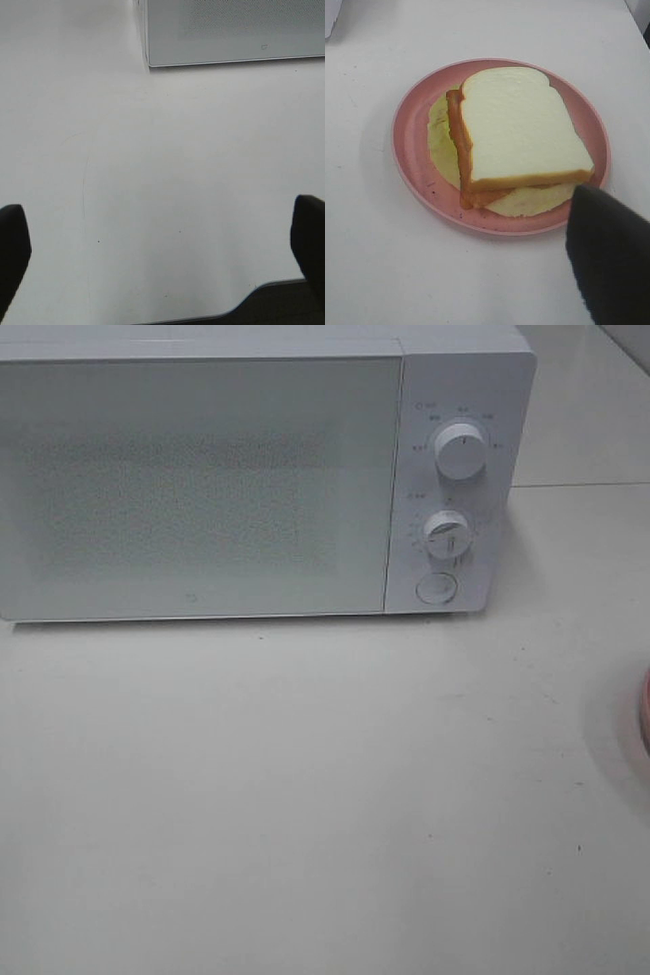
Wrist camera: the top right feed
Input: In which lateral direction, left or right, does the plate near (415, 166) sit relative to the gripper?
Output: left
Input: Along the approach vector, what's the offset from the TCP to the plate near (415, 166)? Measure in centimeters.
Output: 26.1
